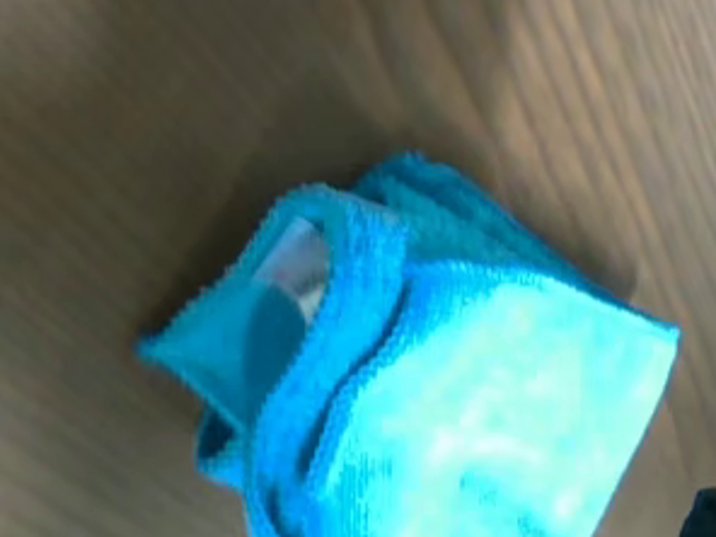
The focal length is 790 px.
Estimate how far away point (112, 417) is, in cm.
19.3
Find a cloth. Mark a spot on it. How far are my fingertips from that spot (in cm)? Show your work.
Where the fingertips would meet: pixel (304, 528), depth ≈ 9.5 cm
Cloth: pixel (426, 378), depth ≈ 18.4 cm
Forward = object depth − fingertip depth = 18.4 − 9.5 = 8.9 cm
Right of the fingertips ≈ 2.8 cm
Down from the fingertips ≈ -0.4 cm
Total distance = √(forward² + right² + down²) = √(8.9² + 2.8² + (-0.4)²) = 9.3 cm
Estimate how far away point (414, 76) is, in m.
0.215
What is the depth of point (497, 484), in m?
0.222
